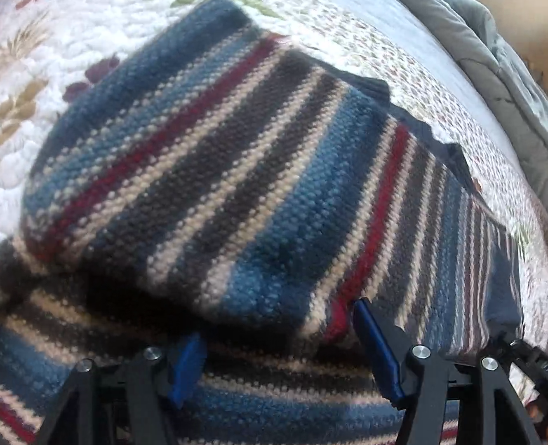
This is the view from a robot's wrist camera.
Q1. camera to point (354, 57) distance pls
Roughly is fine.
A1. About 23 centimetres from the camera.

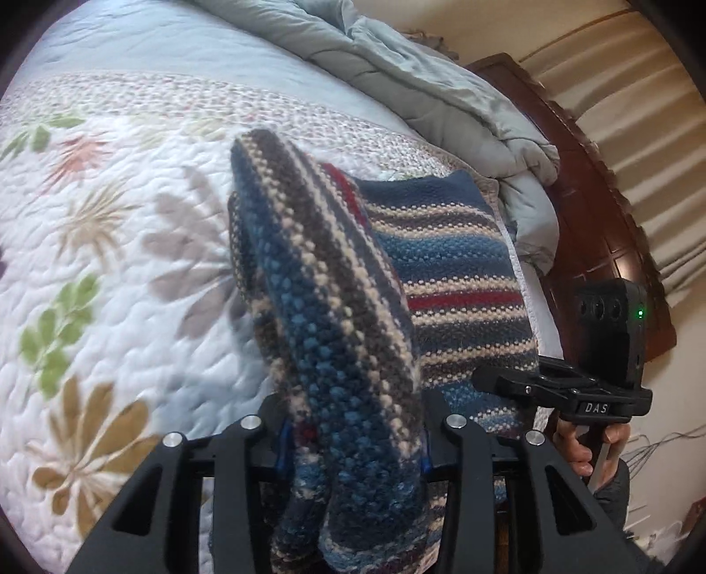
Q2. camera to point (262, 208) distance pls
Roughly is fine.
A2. About 8 centimetres from the camera.

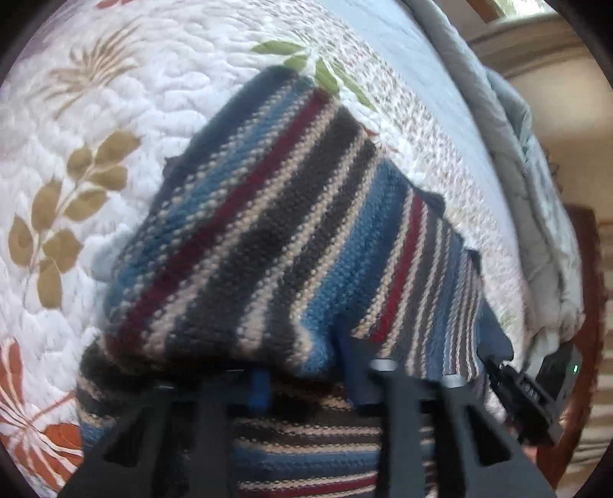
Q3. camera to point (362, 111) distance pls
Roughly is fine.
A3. About 19 centimetres from the camera.

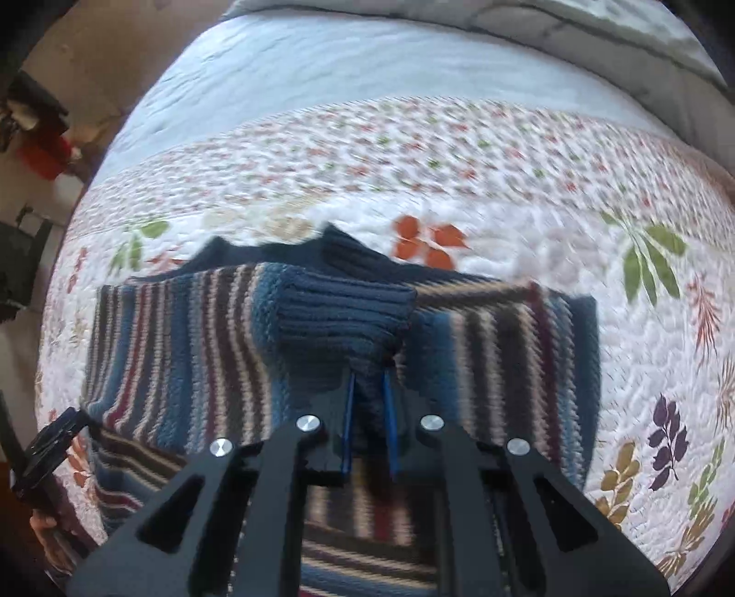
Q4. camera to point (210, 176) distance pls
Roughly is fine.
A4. About 31 centimetres from the camera.

